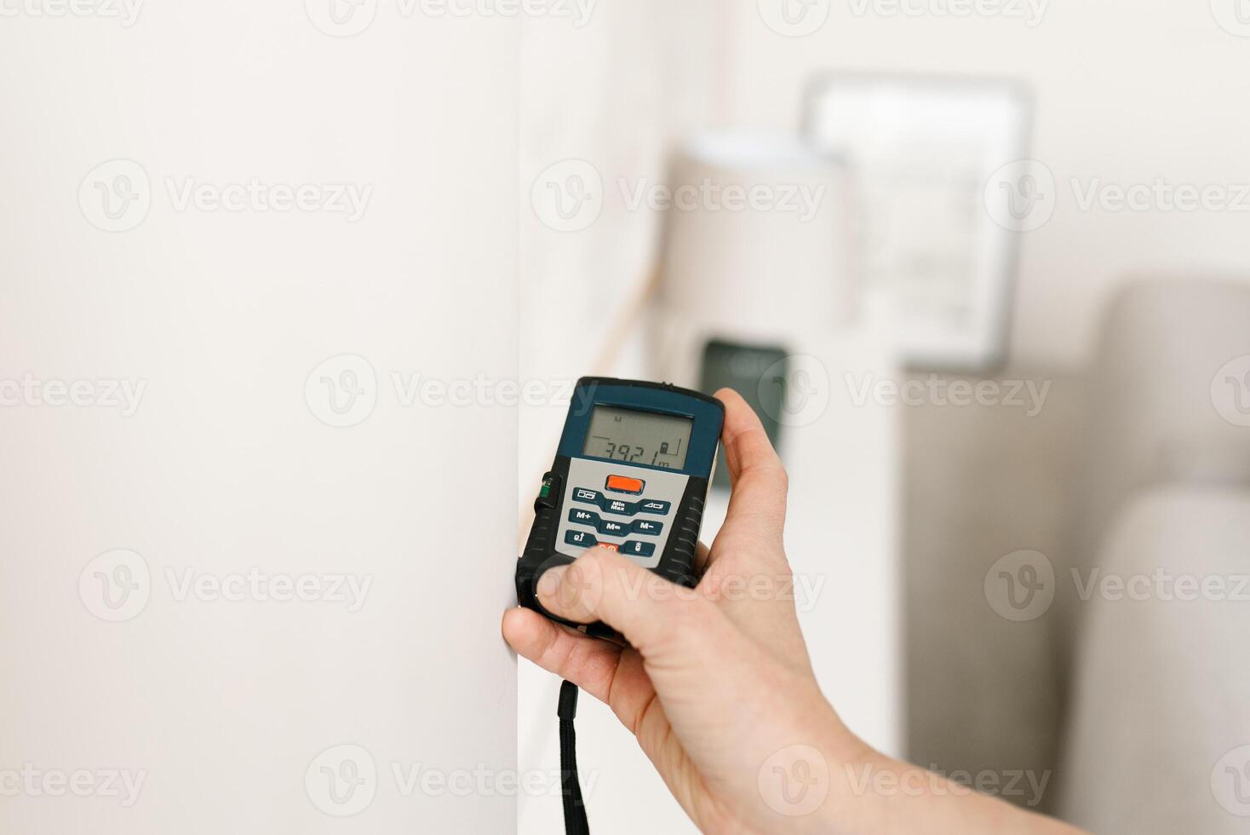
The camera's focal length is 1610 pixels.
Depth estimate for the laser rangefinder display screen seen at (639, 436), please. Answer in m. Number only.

0.641

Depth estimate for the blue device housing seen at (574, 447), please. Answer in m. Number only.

0.639

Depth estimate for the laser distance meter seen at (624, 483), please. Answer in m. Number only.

0.629

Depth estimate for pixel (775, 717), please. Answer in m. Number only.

0.581

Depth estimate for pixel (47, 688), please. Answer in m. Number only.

0.459

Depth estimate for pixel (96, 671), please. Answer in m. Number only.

0.459

